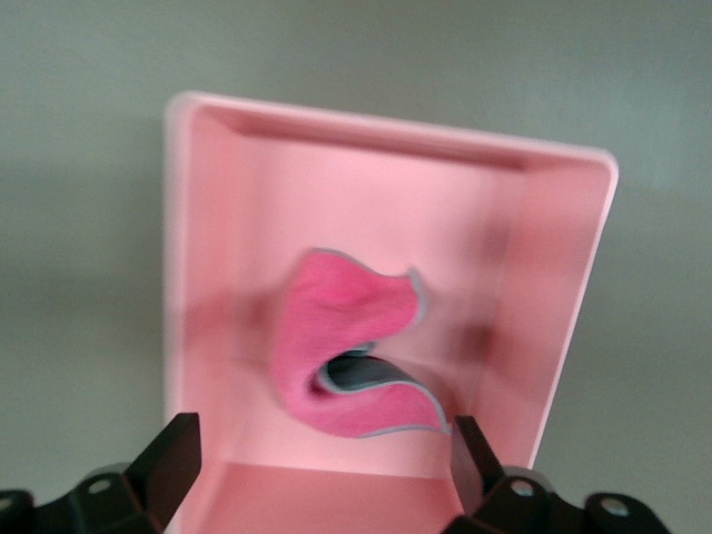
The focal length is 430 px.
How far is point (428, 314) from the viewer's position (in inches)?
14.49

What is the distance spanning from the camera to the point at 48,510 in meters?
0.104

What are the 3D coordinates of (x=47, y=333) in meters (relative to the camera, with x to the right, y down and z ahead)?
(-0.260, 0.054, 0.356)

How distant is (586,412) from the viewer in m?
0.403

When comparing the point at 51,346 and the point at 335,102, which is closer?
the point at 335,102

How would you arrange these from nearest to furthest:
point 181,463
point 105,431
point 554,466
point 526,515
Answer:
point 526,515 → point 181,463 → point 105,431 → point 554,466

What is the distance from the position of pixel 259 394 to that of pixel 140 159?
216mm

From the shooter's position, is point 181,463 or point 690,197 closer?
point 181,463

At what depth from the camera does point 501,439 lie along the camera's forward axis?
1.112 ft

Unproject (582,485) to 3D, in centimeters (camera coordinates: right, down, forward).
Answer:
(22.5, 21.8, 42.8)

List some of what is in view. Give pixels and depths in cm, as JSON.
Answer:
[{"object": "cloth", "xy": [339, 346], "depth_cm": 34.3}, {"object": "bin", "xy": [556, 312], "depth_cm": 28.3}]

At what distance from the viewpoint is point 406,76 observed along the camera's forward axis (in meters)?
0.312

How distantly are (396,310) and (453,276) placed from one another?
56 mm

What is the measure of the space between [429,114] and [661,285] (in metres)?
0.251

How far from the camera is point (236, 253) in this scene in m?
0.344

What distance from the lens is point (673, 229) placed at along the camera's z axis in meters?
0.356

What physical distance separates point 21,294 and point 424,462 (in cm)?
38.0

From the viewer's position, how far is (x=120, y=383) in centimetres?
37.2
